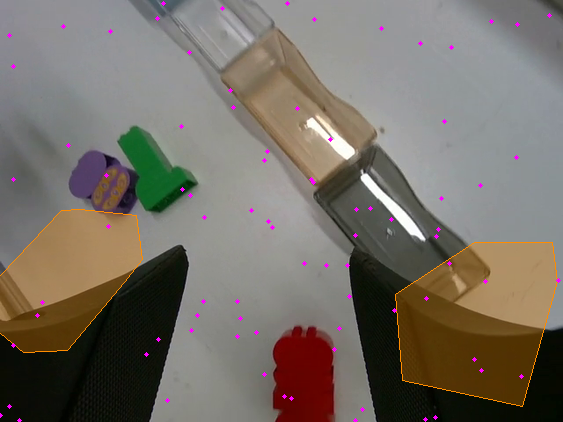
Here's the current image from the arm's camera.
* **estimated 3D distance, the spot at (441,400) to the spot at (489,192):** 36 centimetres
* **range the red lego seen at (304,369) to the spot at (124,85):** 42 centimetres
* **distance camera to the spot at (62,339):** 7 centimetres
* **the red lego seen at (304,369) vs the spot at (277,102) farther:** The spot at (277,102)
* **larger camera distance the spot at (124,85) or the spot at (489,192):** The spot at (124,85)
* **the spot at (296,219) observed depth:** 40 centimetres
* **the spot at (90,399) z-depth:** 8 centimetres
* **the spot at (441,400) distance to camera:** 7 centimetres
